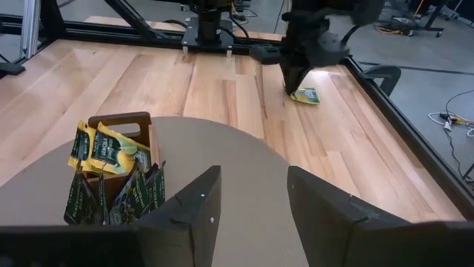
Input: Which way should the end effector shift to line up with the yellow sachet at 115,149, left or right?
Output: left
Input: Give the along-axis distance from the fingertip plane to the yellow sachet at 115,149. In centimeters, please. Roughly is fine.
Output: 15 cm
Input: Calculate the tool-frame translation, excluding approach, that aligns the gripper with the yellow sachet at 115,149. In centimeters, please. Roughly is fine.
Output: left 14 cm, down 5 cm
